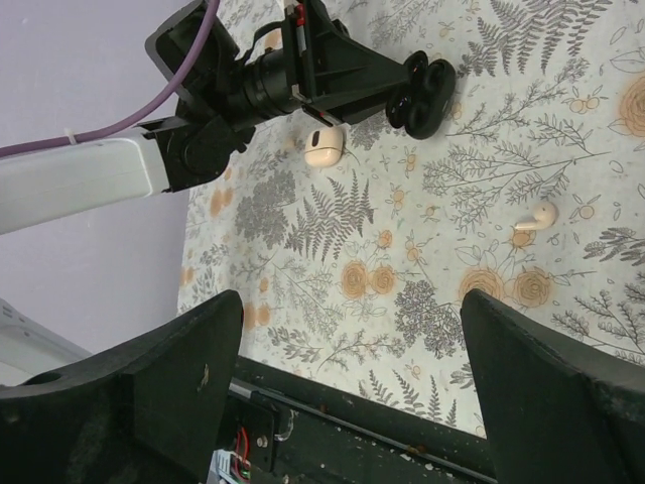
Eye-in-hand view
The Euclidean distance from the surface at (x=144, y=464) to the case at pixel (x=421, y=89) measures 346 mm.
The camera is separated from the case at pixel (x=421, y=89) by 362 mm.
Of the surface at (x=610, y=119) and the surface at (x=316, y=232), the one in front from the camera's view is the surface at (x=610, y=119).
